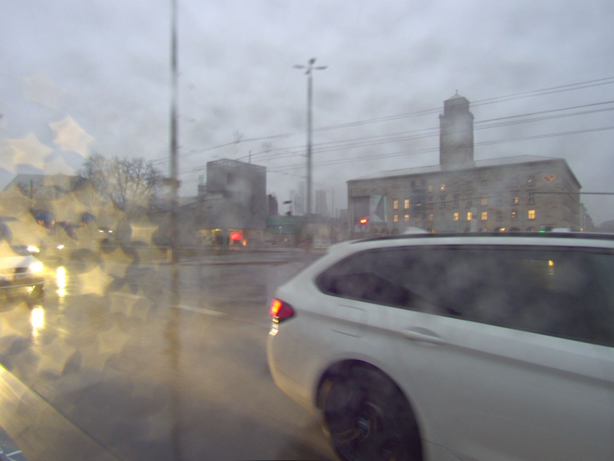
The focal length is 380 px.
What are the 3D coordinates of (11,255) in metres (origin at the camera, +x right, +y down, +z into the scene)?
(-8.39, 0.68, 10.42)

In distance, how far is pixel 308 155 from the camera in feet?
98.0

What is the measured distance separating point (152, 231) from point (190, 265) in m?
60.3

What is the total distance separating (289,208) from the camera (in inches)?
1095

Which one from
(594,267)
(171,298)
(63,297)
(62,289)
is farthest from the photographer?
(171,298)

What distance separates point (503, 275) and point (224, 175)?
2356 inches

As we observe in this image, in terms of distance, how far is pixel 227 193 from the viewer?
63.8 meters

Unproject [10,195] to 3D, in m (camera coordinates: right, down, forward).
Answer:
(-27.56, -3.15, 34.07)

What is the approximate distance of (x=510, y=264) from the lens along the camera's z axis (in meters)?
2.09

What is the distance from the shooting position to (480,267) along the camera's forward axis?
2.27 m

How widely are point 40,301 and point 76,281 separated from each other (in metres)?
4.29

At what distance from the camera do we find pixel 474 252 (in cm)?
227

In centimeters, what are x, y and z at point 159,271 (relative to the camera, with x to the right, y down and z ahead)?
(-609, 165, 1552)

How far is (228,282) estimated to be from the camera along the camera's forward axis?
1162cm

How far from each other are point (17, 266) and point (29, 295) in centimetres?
92

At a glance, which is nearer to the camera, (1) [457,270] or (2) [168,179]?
(1) [457,270]

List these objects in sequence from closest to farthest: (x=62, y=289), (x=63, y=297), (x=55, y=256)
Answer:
1. (x=63, y=297)
2. (x=62, y=289)
3. (x=55, y=256)

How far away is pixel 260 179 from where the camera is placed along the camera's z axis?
66101 millimetres

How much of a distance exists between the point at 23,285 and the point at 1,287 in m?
0.61

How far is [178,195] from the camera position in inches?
744

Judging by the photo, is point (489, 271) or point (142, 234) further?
point (142, 234)

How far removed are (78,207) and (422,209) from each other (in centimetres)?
4282

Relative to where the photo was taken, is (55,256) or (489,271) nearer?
(489,271)
